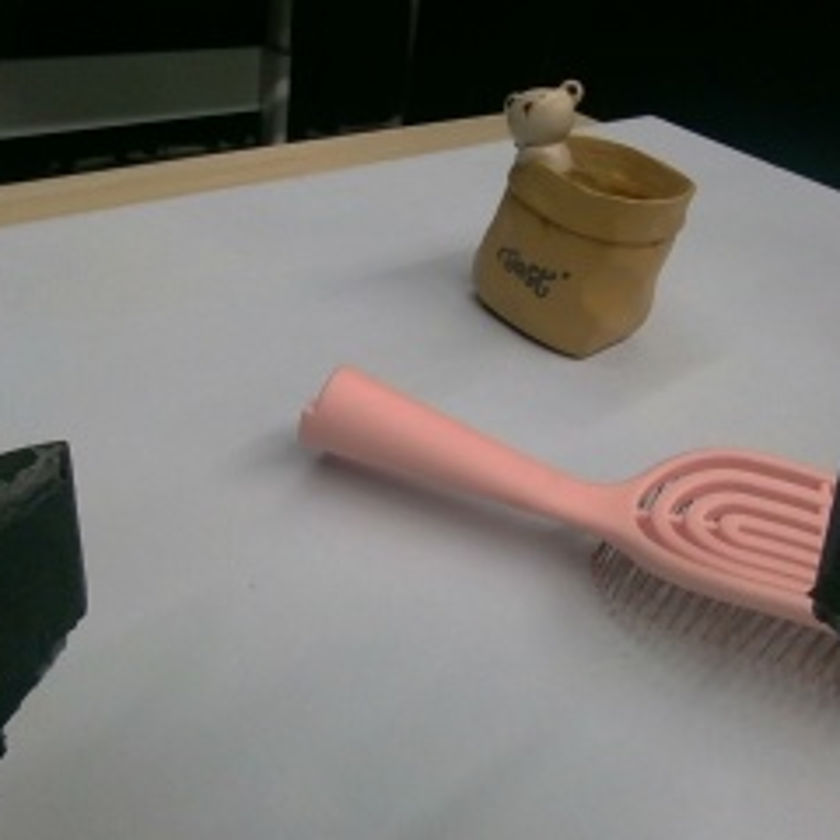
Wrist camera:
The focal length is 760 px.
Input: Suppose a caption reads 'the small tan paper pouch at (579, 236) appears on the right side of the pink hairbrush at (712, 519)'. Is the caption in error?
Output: Yes
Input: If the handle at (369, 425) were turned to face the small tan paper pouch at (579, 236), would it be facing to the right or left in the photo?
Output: Right
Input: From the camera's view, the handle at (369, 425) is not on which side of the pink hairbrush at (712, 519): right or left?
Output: Right
